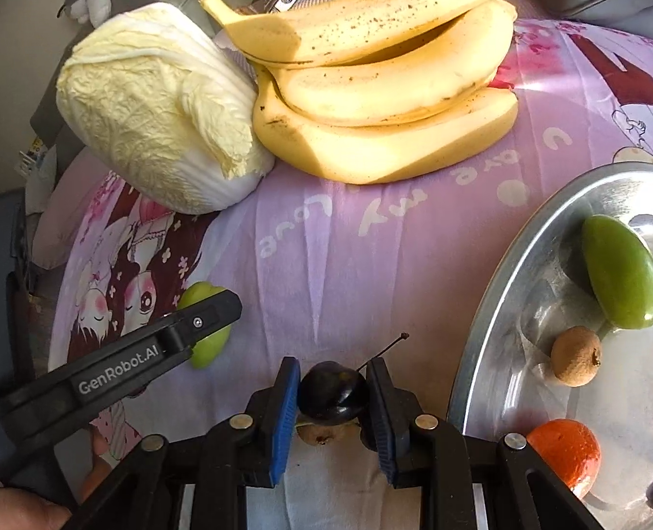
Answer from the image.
- the pale yellow napa cabbage near (155, 110) z-depth (millimeters): 117
- the round shiny metal tray near (494, 314) camera depth (millimeters): 97
- the brown rough lychee-like fruit near (575, 356)/the spot at pixel (556, 139) farther from lens: spot at pixel (556, 139)
- the spot at pixel (151, 111) range from camera (millimeters): 116
- camera depth of the spot at pixel (427, 453) (millimeters): 65
- distance the round shiny metal tray near (494, 314) to the pale yellow napa cabbage near (155, 110) (millimeters): 177
